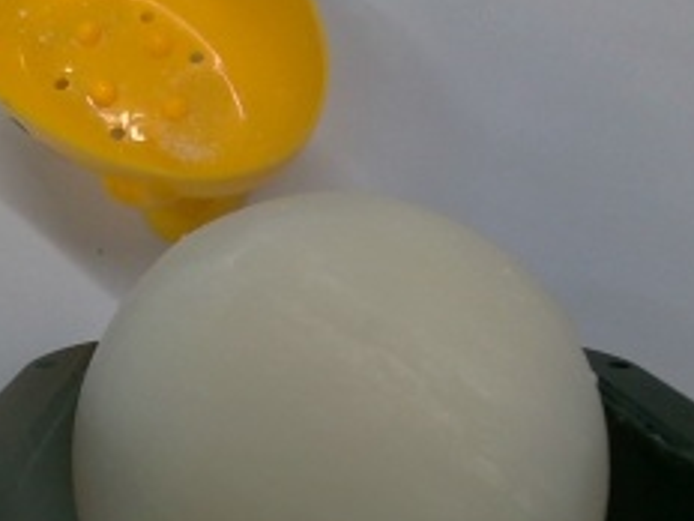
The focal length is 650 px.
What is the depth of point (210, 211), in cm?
18.1
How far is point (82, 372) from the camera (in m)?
0.09
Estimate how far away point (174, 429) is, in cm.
7.1
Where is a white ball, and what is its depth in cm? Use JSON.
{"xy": [342, 453], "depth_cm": 6.8}
